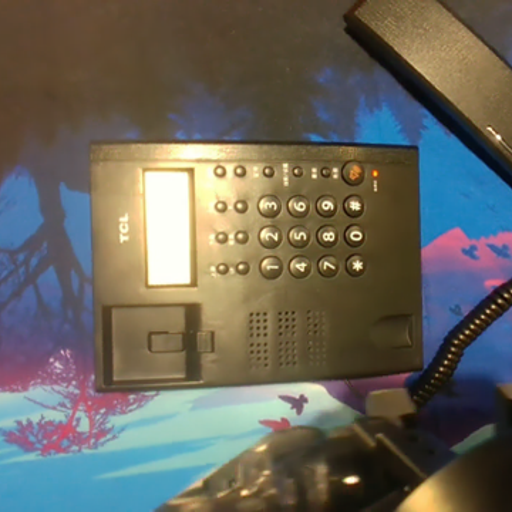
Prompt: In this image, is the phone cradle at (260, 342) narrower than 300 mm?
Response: Yes.

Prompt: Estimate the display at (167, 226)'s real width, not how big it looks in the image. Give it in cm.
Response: Something like 2.8 cm.

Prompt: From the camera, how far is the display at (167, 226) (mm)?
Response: Around 375 mm.

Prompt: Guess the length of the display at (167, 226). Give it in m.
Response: around 0.068 m

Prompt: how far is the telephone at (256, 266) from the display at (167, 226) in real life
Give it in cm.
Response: They're about 5.7 cm apart.

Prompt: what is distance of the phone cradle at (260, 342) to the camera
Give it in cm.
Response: Roughly 38.3 cm from the viewpoint.

